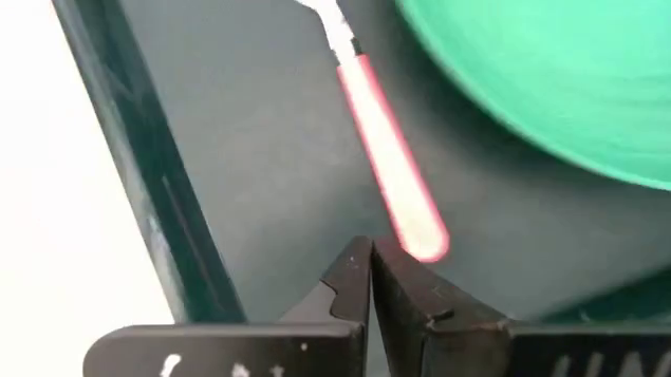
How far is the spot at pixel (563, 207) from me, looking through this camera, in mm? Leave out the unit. 156
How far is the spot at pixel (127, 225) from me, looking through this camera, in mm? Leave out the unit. 166
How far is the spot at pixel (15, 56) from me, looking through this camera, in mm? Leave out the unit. 170
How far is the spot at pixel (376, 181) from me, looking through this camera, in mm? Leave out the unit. 160
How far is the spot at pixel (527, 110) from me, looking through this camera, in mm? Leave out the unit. 142
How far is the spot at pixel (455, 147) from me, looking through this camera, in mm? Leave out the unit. 159
